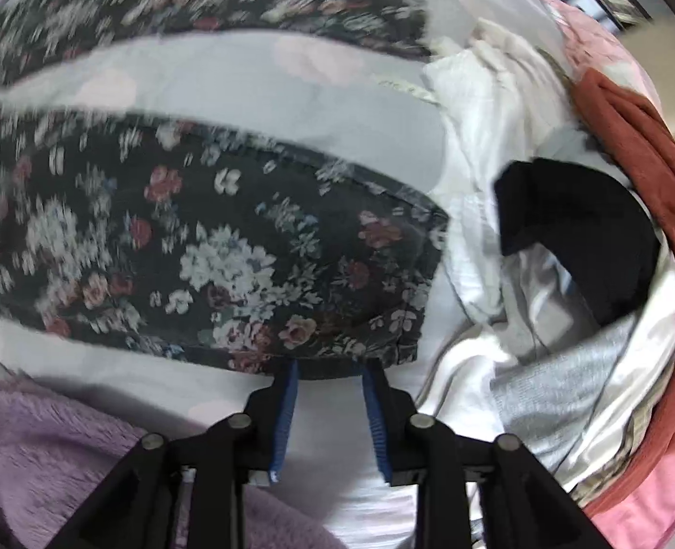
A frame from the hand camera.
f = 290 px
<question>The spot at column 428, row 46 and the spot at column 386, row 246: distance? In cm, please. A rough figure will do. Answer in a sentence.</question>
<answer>The straight-line distance between the spot at column 428, row 46 and the spot at column 386, row 246 is 21cm.</answer>
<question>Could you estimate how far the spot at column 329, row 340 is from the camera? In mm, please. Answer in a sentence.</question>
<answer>The camera is separated from the spot at column 329, row 340 by 194mm.</answer>
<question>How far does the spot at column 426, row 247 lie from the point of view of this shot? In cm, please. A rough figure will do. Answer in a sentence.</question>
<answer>The spot at column 426, row 247 has a depth from the camera of 21cm.</answer>
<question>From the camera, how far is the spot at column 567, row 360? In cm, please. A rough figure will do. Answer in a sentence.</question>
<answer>Relative to the camera, the spot at column 567, row 360 sits at a depth of 15cm.</answer>
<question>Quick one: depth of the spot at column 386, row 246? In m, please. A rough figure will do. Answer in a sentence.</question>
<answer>From where the picture was taken, the spot at column 386, row 246 is about 0.20m away.</answer>
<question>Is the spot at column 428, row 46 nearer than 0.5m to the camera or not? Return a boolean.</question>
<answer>True</answer>
